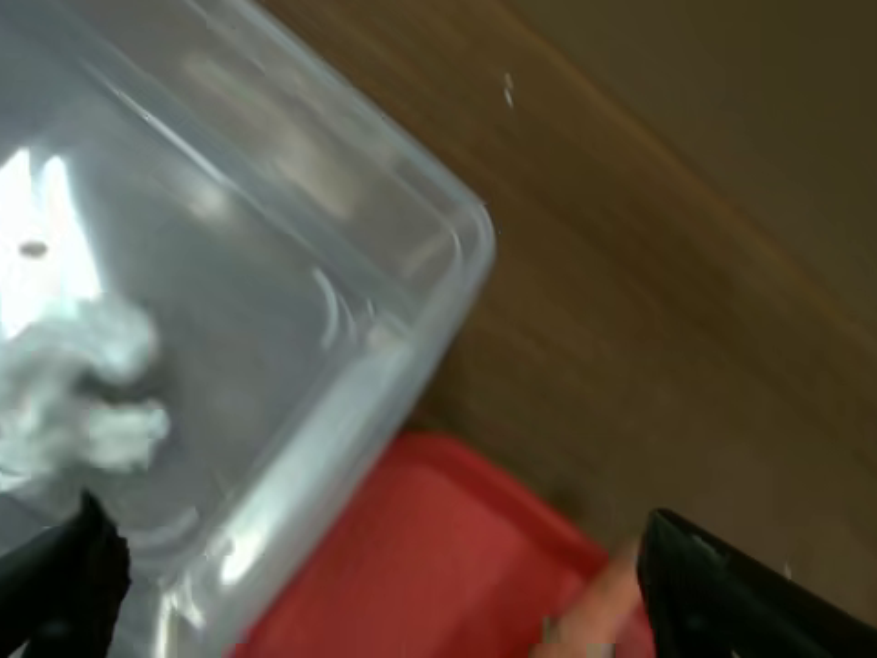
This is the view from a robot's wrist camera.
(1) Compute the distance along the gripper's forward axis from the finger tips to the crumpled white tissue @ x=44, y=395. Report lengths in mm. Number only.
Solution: 135
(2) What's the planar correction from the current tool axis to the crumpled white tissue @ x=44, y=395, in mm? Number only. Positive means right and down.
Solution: -139, 59
